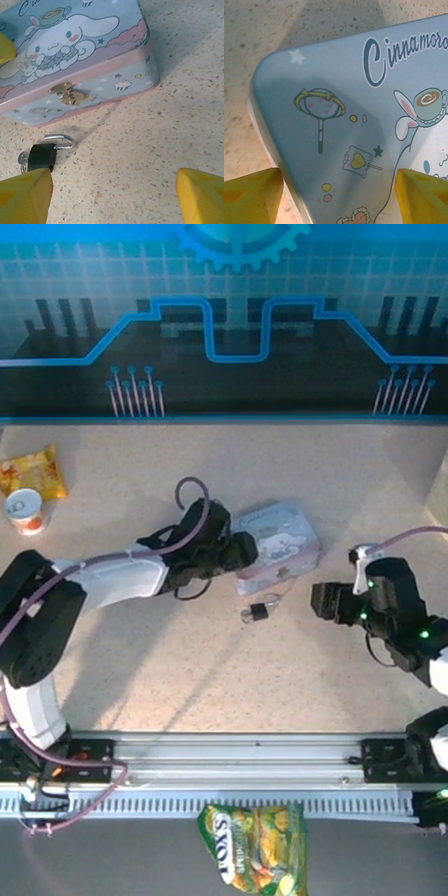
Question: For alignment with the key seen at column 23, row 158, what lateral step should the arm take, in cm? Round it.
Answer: Left 10 cm

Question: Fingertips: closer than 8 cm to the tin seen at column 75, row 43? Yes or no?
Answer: No

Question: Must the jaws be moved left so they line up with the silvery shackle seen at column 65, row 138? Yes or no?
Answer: Yes

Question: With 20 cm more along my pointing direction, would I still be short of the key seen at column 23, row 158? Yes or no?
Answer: No

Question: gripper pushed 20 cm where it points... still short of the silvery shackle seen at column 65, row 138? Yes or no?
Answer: No

